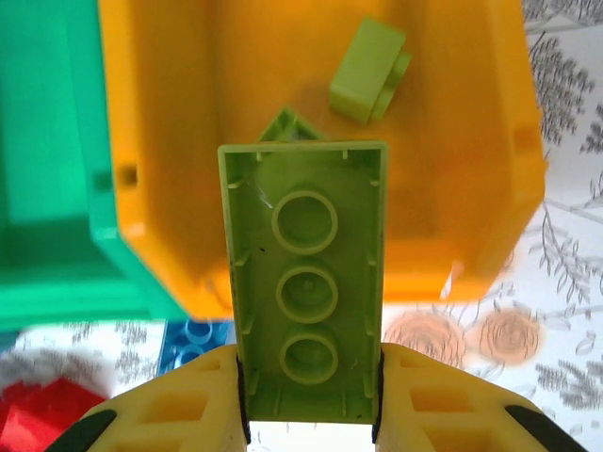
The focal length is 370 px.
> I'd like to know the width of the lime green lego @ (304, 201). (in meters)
About 0.033 meters
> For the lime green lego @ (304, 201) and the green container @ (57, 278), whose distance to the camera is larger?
The green container
